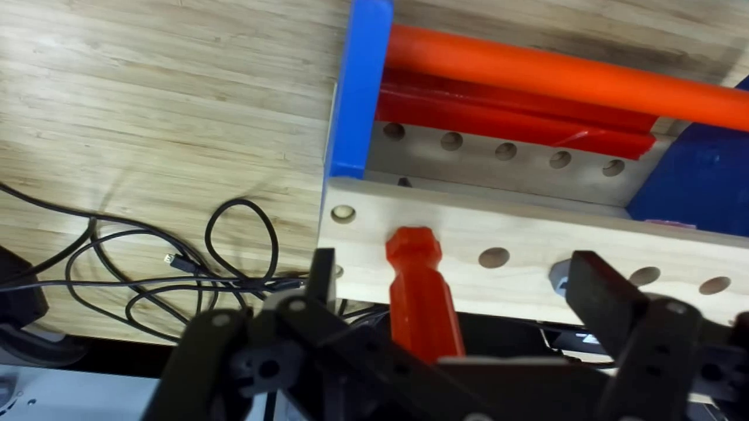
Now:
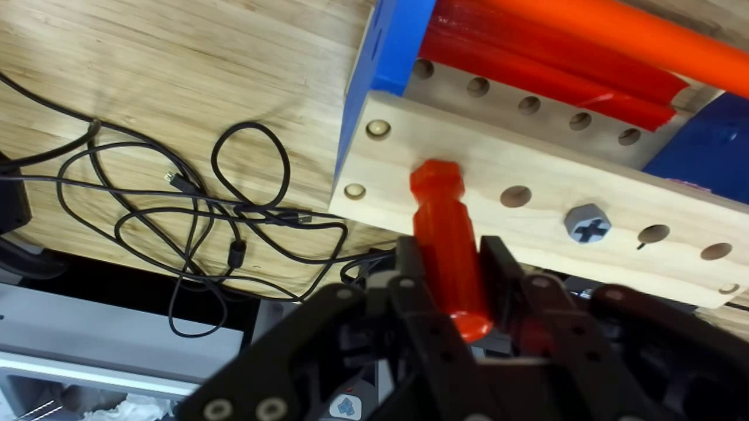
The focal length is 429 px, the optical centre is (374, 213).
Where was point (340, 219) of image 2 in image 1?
hidden
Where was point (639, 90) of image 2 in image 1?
[615, 121]
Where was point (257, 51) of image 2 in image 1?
[233, 134]
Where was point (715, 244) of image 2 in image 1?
[712, 279]
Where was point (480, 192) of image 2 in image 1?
[456, 257]
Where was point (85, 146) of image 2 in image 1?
[89, 240]
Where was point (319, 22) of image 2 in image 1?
[287, 102]
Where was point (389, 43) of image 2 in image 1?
[337, 136]
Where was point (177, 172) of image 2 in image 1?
[176, 252]
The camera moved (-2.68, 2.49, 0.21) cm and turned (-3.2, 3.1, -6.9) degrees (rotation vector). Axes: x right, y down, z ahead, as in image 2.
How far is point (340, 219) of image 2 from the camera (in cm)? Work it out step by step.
Match in image 1: hidden, so can't triangulate
Depth ≈ 39.2 cm
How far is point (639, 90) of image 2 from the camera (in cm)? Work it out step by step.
Match in image 1: (615, 121)
Lens distortion: small
Without the rotation = (615, 121) rotated by (3.2, -3.1, 6.9) degrees = (598, 127)
Disparity in x = 598 - 639 = -41 px
Pixels from centre = 598 - 374 = 224 px
Depth = (focal length × move right - pixels from centre × move ahead) / disparity = (429 × (-2.68) - 224 × 0.21) / (-41) = (-1149.72 - 47.04) / (-41) = -1196.76 / (-41) = 29.2 cm
